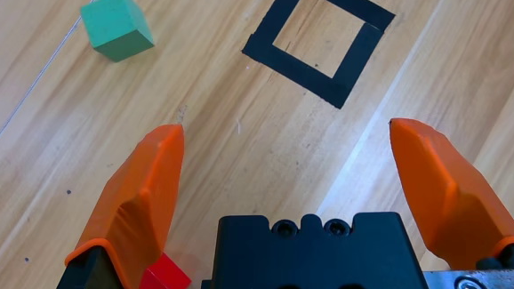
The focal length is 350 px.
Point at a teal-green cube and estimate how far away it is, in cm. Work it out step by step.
Location: (116, 23)
Edges: (90, 37), (144, 15)
Span in the image = sqrt((144 - 90)^2 + (37 - 15)^2) = 58 px
Physical span ≈ 5.2 cm
Distance from the camera = focal length * physical span / span in the image = 350 * 5.2 / 58 = 31.4 cm
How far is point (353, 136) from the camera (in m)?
0.302
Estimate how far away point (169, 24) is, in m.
0.329
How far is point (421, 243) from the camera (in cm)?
28.2
